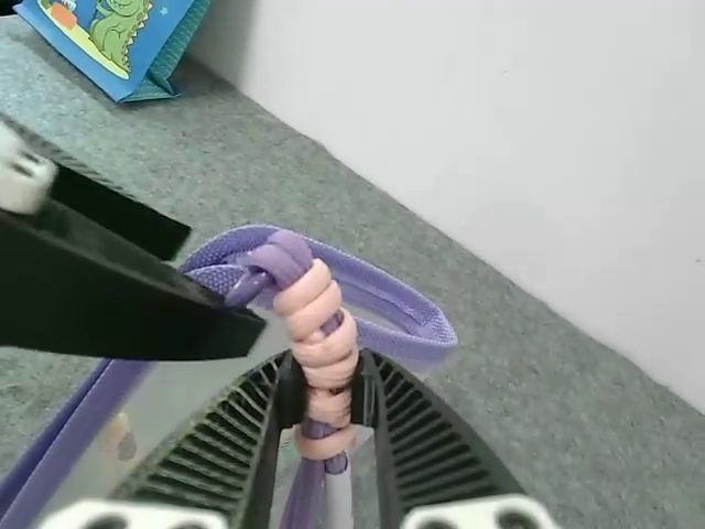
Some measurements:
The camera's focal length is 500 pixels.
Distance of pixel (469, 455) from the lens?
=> Around 86 millimeters.
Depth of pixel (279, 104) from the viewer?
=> 610 millimeters, roughly.
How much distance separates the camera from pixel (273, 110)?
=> It's 618 millimeters away.
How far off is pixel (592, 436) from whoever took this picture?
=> Somewhere near 430 millimeters.
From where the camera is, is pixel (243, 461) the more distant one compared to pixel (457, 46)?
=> nope
